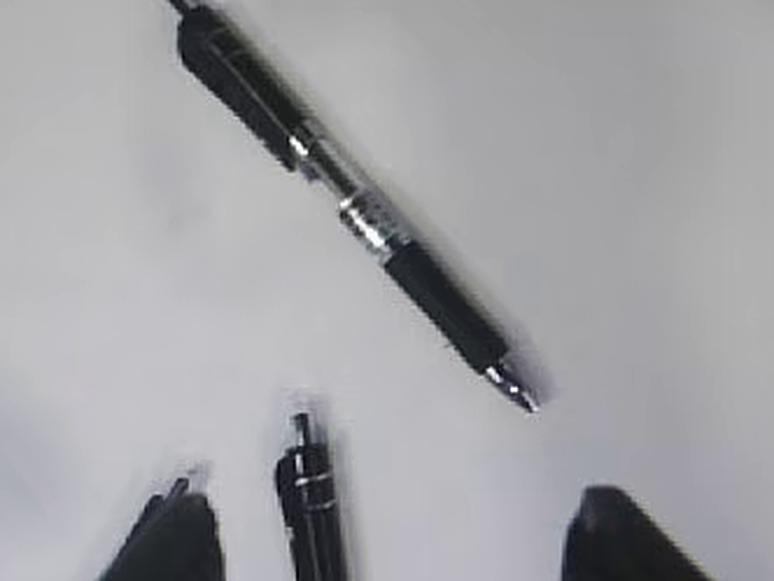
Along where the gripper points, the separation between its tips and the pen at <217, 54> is 20 cm.
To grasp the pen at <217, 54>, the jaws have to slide left.
